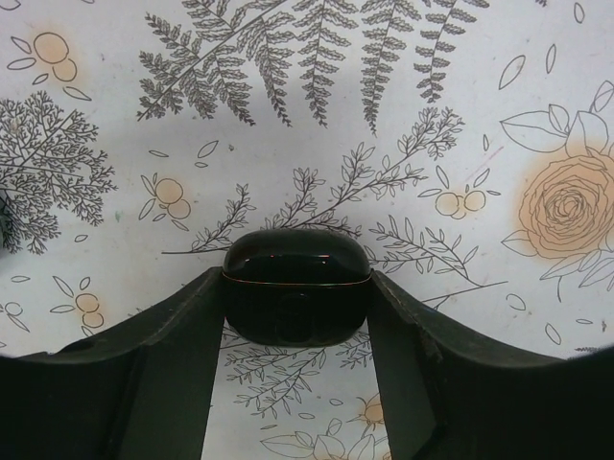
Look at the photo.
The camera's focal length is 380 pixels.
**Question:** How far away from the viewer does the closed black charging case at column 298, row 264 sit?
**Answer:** About 5.0 in

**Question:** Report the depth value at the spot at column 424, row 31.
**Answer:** About 4.9 in

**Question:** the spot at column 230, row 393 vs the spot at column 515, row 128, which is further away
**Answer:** The spot at column 230, row 393

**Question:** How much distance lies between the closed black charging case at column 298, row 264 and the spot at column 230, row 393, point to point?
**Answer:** About 3.2 in

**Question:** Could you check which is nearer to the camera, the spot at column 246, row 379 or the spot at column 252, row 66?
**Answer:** The spot at column 252, row 66

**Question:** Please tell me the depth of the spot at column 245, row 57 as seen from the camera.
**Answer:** About 5.0 in

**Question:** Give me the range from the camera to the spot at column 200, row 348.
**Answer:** About 4.3 in

